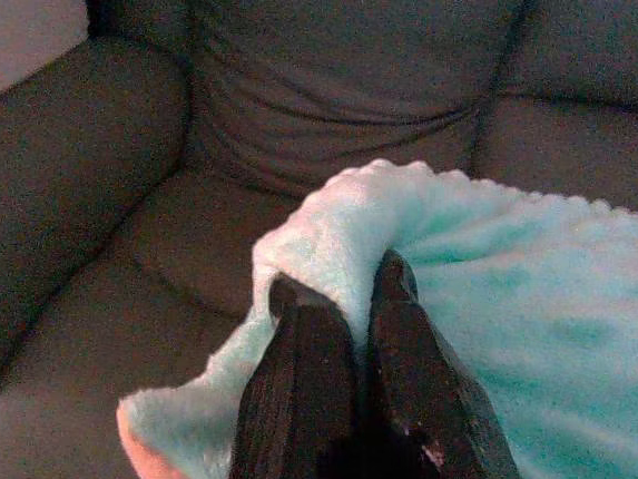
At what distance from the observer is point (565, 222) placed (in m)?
0.144

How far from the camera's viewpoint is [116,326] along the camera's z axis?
1.558 feet

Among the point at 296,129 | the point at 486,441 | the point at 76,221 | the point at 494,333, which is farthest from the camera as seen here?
the point at 296,129

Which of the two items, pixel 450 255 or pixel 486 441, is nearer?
pixel 486 441

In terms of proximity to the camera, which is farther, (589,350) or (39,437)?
(39,437)

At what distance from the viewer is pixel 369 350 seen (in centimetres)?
7.5

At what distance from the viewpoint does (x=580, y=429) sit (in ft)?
0.287

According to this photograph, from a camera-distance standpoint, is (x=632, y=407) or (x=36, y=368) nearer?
(x=632, y=407)

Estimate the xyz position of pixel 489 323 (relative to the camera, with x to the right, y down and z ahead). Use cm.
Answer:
(4.1, 2.0, 10.7)

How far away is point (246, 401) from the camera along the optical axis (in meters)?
0.067

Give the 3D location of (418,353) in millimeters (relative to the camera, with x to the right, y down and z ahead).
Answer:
(15, 17, 67)

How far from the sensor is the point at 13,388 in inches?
16.37

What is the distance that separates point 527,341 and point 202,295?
18.86 inches

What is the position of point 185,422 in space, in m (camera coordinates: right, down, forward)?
(-0.024, 0.033, 0.078)

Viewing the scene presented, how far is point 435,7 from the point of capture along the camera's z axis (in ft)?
2.106

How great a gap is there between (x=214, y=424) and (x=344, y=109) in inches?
26.05

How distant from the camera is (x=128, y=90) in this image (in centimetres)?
65.4

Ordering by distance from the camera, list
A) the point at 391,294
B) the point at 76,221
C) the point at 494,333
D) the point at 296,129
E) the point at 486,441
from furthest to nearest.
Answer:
the point at 296,129, the point at 76,221, the point at 494,333, the point at 391,294, the point at 486,441

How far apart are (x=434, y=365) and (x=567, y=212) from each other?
108 millimetres

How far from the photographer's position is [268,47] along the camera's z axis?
66.7 centimetres

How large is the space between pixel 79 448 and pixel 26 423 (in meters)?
0.055

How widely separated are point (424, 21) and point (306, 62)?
179 mm

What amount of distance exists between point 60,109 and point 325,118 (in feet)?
1.195
